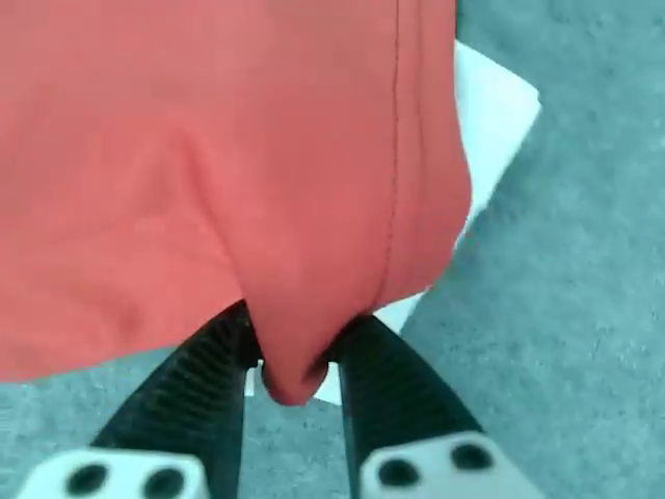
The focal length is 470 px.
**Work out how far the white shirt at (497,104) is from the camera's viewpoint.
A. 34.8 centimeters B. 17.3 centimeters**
B. 17.3 centimeters

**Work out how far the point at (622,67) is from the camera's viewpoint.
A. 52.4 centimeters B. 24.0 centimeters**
B. 24.0 centimeters

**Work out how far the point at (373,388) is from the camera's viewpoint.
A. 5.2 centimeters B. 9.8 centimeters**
B. 9.8 centimeters

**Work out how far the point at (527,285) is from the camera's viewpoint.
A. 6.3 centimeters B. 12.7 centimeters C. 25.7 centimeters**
C. 25.7 centimeters

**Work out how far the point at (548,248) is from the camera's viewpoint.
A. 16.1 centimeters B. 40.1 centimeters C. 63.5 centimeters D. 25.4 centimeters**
D. 25.4 centimeters

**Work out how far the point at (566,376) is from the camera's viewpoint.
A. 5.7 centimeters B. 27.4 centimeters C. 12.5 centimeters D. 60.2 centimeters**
B. 27.4 centimeters

